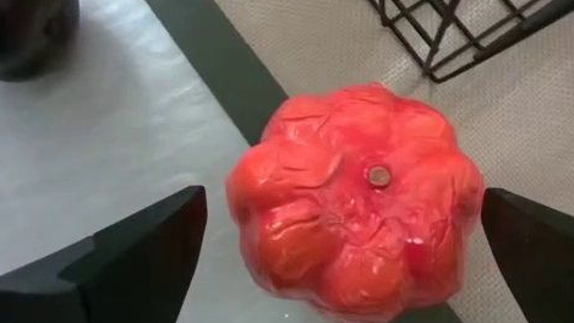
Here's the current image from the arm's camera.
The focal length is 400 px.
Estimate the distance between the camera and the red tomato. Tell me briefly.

10.4 centimetres.

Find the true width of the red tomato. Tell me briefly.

Around 6.4 centimetres across.

